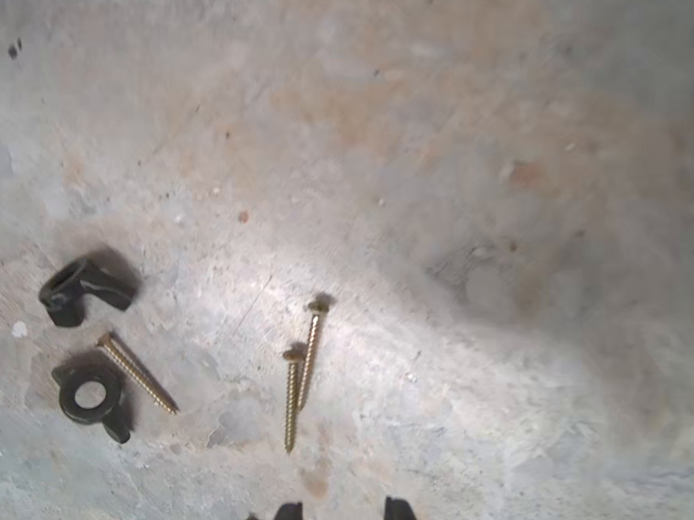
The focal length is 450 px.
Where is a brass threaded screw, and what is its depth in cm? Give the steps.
Position in the image: (110, 342)
Edge pixels: (102, 336), (177, 411)
Size in pixels = sqrt((177 - 102)^2 + (411 - 336)^2) = 106 px
True size ≈ 4.0 cm
Distance from the camera = focal length * true size / size in pixels = 450 * 4.0 / 106 = 17.0 cm
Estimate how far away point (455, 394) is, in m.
0.148
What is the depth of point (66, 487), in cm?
20.9
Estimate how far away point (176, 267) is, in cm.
16.6
